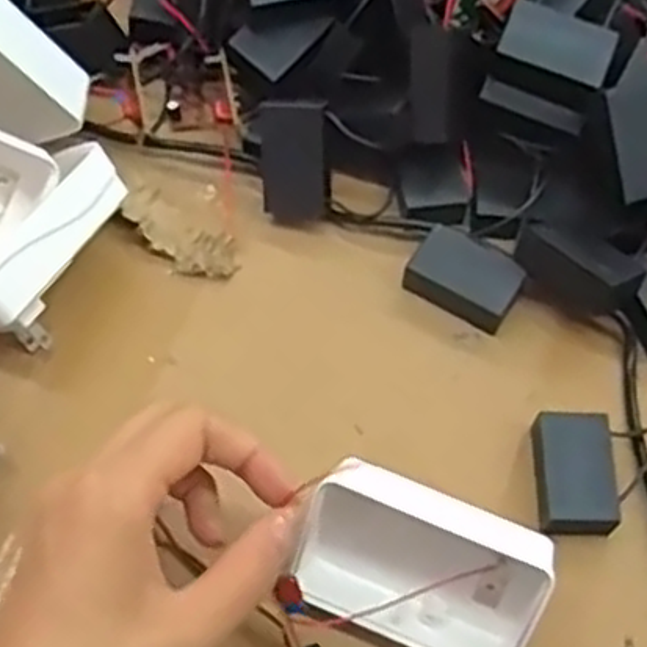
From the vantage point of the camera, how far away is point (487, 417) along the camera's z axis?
43.8cm

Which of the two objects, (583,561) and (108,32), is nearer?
(583,561)

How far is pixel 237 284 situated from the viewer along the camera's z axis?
466 mm

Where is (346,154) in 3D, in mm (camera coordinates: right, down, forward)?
(10, -75, 468)

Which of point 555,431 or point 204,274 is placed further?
point 204,274

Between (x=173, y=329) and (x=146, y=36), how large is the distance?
0.520 ft

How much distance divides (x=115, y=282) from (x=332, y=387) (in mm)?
110

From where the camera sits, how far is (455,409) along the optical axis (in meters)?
0.440

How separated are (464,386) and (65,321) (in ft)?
0.582

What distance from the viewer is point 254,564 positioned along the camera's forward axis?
1.098 ft

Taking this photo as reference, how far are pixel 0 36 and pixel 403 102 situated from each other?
17.1cm

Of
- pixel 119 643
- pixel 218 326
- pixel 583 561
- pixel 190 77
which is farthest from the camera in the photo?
pixel 190 77

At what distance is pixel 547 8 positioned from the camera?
462mm

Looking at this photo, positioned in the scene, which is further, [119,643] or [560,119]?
[560,119]

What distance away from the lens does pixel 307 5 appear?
0.478 meters

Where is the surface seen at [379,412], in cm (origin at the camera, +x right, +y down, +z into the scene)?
(2.4, 3.8, 43.8)

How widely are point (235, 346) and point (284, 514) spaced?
11.7 cm

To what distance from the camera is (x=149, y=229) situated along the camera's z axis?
470 mm

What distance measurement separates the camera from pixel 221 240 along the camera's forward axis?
47.5cm

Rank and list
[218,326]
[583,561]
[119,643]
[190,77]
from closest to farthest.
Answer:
[119,643]
[583,561]
[218,326]
[190,77]

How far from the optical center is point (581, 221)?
465mm

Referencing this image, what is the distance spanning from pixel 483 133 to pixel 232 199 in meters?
0.119

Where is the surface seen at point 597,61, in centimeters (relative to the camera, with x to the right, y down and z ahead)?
(11.8, -11.2, 45.7)
